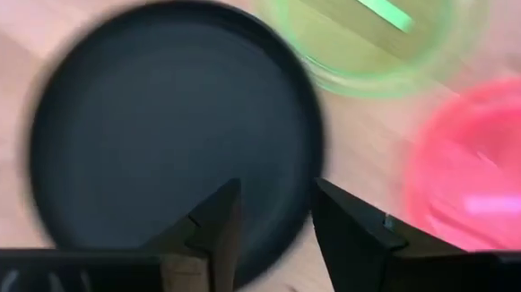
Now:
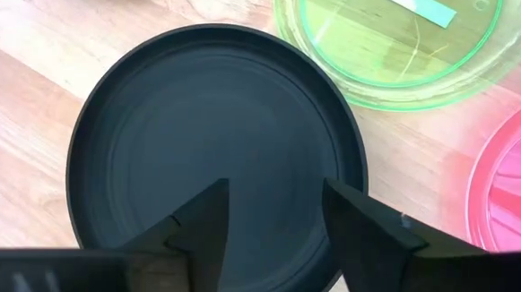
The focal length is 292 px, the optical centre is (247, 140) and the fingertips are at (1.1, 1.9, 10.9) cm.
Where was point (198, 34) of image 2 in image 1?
[182, 7]
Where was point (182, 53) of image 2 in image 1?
[164, 25]
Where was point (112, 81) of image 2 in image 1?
[86, 46]
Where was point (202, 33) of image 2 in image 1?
[185, 6]
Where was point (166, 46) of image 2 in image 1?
[147, 16]
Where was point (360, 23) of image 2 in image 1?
[333, 19]
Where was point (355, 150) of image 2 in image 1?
[320, 140]
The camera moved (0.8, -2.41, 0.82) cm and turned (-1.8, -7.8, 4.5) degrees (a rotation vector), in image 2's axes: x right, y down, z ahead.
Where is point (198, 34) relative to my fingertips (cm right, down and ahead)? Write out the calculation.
Same point in image 1: (182, 7)
Lens distortion: small
With the camera's turn undone = (182, 7) rotated by (1.8, 7.8, -4.5) degrees = (212, 3)
Disparity in y = 3 − 34 = -31 px
Pixels from centre = 3 − 140 = -137 px
Depth = (focal length × move down − pixels from centre × move ahead) / disparity = (292 × (-2.41) − (-137) × 0.82) / (-31) = (-703.72 − (-112.34)) / (-31) = -591.38 / (-31) = 19.1 cm
Right of the camera = (x − centre x) × depth / focal length = (198 − 247) × 19.1 / 292 = -3.2 cm
Down from the camera = (y − centre y) × depth / focal length = (34 − 140) × 19.1 / 292 = -6.9 cm
Offset = (right, down, depth) − fingertips = (-3.2, -6.9, 19.1) − (1.1, 1.9, 10.9) = (-4.3, -8.8, 8.2) cm
Would closing now pinch that exact spot? no
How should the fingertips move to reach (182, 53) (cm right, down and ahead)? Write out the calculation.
Same point in image 1: (164, 25)
Lens distortion: small
With the camera's turn undone = (164, 25) rotated by (1.8, 7.8, -4.5) degrees = (196, 23)
Disparity in y = 23 − 53 = -30 px
Pixels from centre = 23 − 140 = -117 px
Depth = (focal length × move down − pixels from centre × move ahead) / disparity = (292 × (-2.41) − (-117) × 0.82) / (-30) = (-703.72 − (-95.94)) / (-30) = -607.78 / (-30) = 20.3 cm
Right of the camera = (x − centre x) × depth / focal length = (182 − 247) × 20.3 / 292 = -4.5 cm
Down from the camera = (y − centre y) × depth / focal length = (53 − 140) × 20.3 / 292 = -6.0 cm
Offset = (right, down, depth) − fingertips = (-4.5, -6.0, 20.3) − (1.1, 1.9, 10.9) = (-5.6, -7.9, 9.4) cm
Would closing now pinch that exact spot? no
